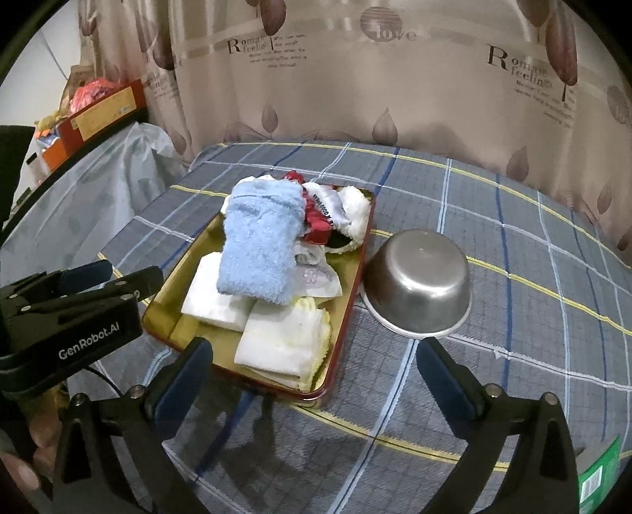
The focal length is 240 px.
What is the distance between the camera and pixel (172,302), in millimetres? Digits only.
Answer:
217
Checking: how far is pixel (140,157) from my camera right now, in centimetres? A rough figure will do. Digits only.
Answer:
64
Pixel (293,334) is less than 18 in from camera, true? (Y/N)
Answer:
Y
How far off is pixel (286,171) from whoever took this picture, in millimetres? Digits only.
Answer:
424
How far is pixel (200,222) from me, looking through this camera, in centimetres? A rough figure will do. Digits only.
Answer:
35
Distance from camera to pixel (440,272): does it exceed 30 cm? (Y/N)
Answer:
N
